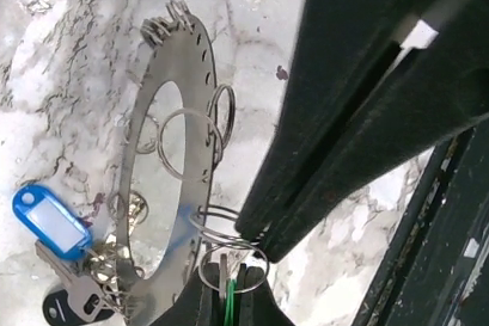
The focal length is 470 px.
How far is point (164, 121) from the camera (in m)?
0.264
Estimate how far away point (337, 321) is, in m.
0.351
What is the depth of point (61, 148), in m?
0.253
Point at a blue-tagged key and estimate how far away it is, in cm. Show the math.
Location: (38, 207)
Edges: (19, 190), (83, 253)
Span in pixels = sqrt((83 - 19)^2 + (253 - 190)^2) = 90 px
Real span ≈ 4.7 cm
Distance = focal length * real span / span in pixels = 470 * 4.7 / 90 = 24.5 cm
